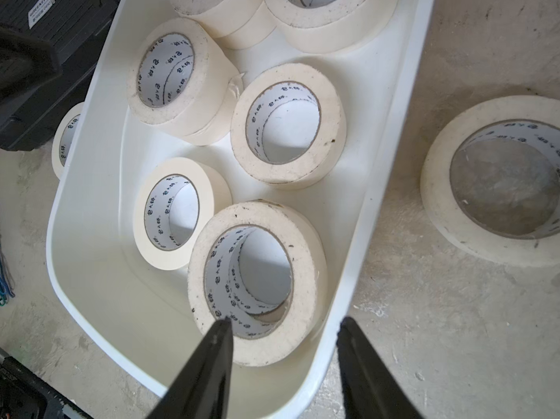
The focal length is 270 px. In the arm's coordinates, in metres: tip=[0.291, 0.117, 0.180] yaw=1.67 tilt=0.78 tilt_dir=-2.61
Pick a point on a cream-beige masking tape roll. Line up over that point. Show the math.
Cream-beige masking tape roll: pixel (268, 336)
Going straight down, the gripper lands at: (330, 298)
Gap right in the image ≈ -0.049 m
Gap up in the image ≈ -0.030 m
Image right, in the arm's axes = (cos(yaw), sin(yaw)) = (cos(1.67), sin(1.67)) = (-0.099, 0.995)
Image up, in the arm's axes = (-sin(yaw), cos(yaw)) = (-0.995, -0.099)
Move = gap right × image right + gap up × image up = -0.049 × (-0.099, 0.995) + (-0.030) × (-0.995, -0.099) = (0.035, -0.046) m
Target = tip + move = (0.291, 0.117) + (0.035, -0.046) = (0.326, 0.071) m
Distance to move = √(0.035² + (-0.046)²) = 0.058 m
Lined up before the move (within 0.02 m)? 0.058 ≥ 0.02, so no
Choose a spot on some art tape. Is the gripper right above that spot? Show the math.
Art tape: pixel (166, 241)
Going straight down, the gripper lands at: (330, 298)
Gap right in the image ≈ -0.212 m
Gap up in the image ≈ 0.035 m
Image right, in the arm's axes = (cos(yaw), sin(yaw)) = (cos(1.67), sin(1.67)) = (-0.099, 0.995)
Image up, in the arm's axes = (-sin(yaw), cos(yaw)) = (-0.995, -0.099)
Move = gap right × image right + gap up × image up = -0.212 × (-0.099, 0.995) + 0.035 × (-0.995, -0.099) = (-0.014, -0.214) m
Target = tip + move = (0.291, 0.117) + (-0.014, -0.214) = (0.277, -0.097) m
Distance to move = √((-0.014)² + (-0.214)²) = 0.214 m
Lined up (within 0.02 m)? 0.214 ≥ 0.02, so no
